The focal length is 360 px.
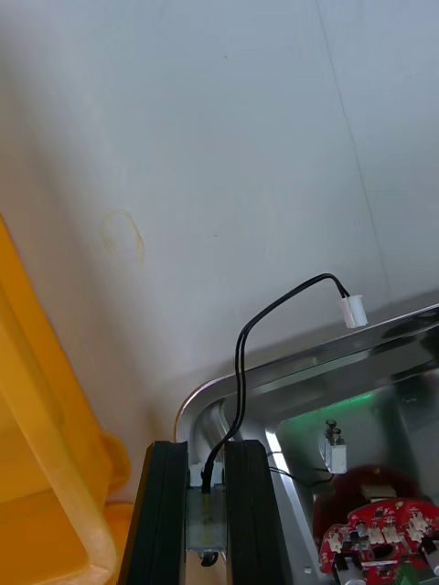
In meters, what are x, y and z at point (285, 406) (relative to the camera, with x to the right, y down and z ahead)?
(0.049, 0.081, 0.236)

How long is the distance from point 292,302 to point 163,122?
0.422 feet

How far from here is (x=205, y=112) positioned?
198mm

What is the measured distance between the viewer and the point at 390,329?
0.636ft

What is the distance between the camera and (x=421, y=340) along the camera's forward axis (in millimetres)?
228

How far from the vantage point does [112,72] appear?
192 millimetres

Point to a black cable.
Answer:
[240,366]

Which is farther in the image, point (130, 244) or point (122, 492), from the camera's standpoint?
point (122, 492)

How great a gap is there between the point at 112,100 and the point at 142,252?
0.280 ft

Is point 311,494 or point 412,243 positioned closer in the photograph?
point 412,243

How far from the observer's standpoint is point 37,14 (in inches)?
7.30

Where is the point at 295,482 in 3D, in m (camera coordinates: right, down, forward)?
(0.059, 0.138, 0.248)

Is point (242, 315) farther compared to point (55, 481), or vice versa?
point (242, 315)

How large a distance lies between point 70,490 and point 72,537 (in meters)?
0.059

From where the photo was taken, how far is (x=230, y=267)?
0.217 metres

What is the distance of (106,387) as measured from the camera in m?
0.233

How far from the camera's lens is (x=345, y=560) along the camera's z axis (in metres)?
0.246

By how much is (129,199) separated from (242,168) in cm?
6.7
